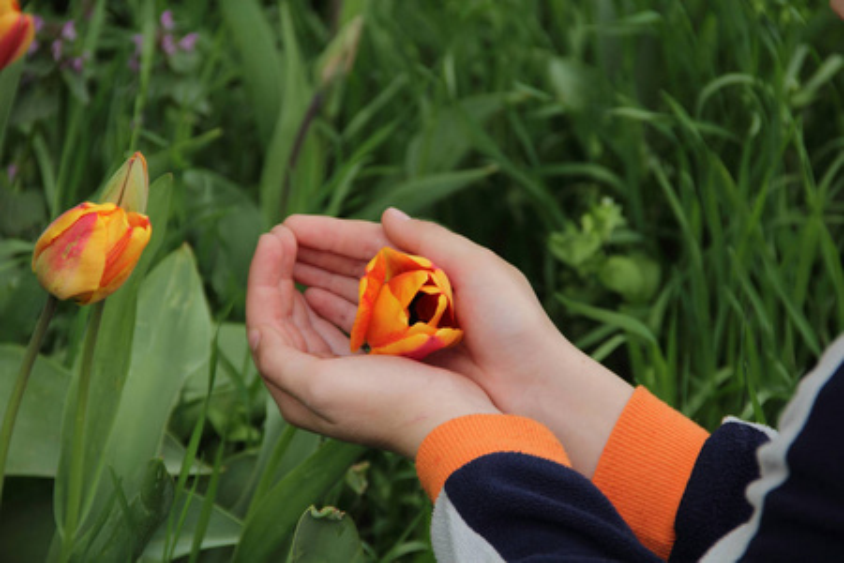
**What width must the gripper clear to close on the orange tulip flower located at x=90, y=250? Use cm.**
Best guess: 4.1 centimeters.

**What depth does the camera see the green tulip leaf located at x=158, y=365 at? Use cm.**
Close to 91.9 centimeters.

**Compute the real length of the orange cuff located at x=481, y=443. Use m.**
My estimate is 0.068 meters.

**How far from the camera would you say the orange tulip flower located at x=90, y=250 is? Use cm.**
73.0 centimeters or so.

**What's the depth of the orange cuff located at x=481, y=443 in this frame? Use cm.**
It's roughly 80.8 centimeters from the lens.

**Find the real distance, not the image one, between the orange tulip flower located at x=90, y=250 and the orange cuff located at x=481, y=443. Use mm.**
Around 215 millimeters, point to point.

